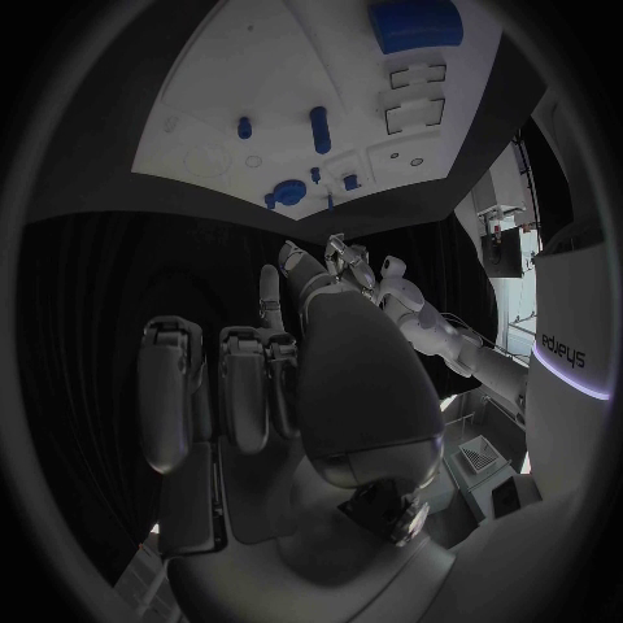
Question: Depth-wise, how much farther is the spot at pixel (447, 303) than the spot at pixel (293, 156)? Tell me briefly.
Answer: Depth difference is 121.3 cm.

Question: depth of the spot at pixel (380, 170)
Tell me briefly.
Answer: I'd say 26.4 cm.

Question: I want to know how far the spot at pixel (264, 161) is from the camera. Tell me briefly.
Answer: Roughly 20.9 cm.

Question: I need to know which of the spot at pixel (406, 187) and the spot at pixel (457, 251) is farther from the camera. Tell me briefly.
Answer: The spot at pixel (457, 251) is further away.

Question: Looking at this photo, what's the depth of the spot at pixel (428, 183)? Tell me briefly.
Answer: 31.2 cm.

Question: Q: distance between the spot at pixel (428, 183) and the spot at pixel (264, 161)? Tell me briefly.
Answer: Straight line: 37.3 cm.

